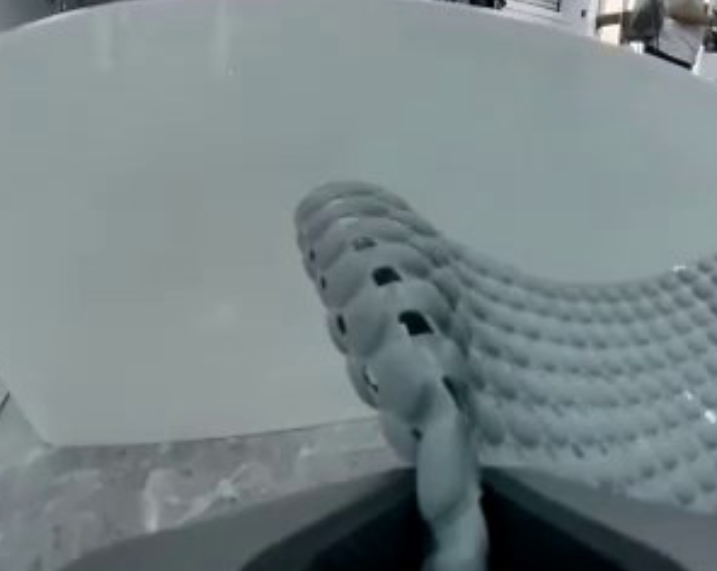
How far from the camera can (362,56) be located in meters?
0.309

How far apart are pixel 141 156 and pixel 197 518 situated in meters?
0.422

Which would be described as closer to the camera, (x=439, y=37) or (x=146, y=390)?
(x=439, y=37)

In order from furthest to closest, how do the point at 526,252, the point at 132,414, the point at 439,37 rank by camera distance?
the point at 132,414
the point at 526,252
the point at 439,37

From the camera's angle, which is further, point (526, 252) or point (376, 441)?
point (376, 441)

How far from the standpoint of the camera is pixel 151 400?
481 millimetres

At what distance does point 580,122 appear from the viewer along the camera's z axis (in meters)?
0.352

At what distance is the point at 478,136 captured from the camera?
355 millimetres

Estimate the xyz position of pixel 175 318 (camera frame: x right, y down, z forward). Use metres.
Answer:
(-0.215, 0.038, 0.424)

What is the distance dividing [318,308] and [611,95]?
1.439 feet

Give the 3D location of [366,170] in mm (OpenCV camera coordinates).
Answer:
(6, -117, 364)

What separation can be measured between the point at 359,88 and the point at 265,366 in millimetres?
346

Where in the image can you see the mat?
(631, 373)

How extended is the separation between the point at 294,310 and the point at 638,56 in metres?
0.521

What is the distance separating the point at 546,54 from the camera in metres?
0.313

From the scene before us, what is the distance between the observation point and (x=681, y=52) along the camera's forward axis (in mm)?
1102

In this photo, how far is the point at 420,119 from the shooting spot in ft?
1.123

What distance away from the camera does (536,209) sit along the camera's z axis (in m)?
0.403
